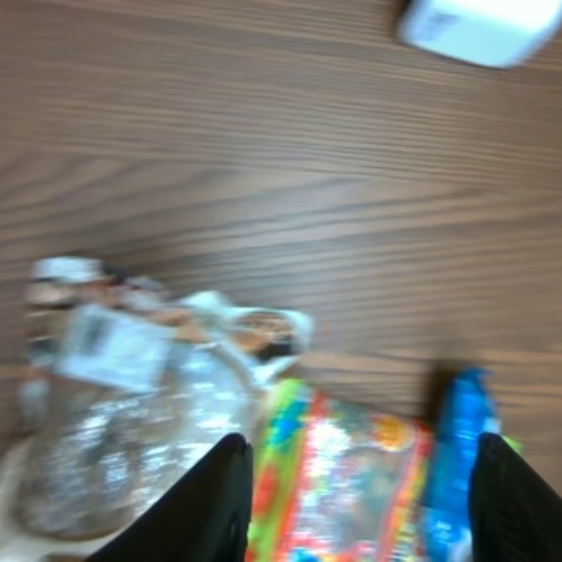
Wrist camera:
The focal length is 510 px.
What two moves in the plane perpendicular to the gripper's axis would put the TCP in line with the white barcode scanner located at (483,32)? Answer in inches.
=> To center the white barcode scanner located at (483,32) on the tool axis, the gripper moves 3.3 in right and 2.9 in up.
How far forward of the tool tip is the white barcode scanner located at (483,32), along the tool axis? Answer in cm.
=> 30.4 cm from the fingertips.
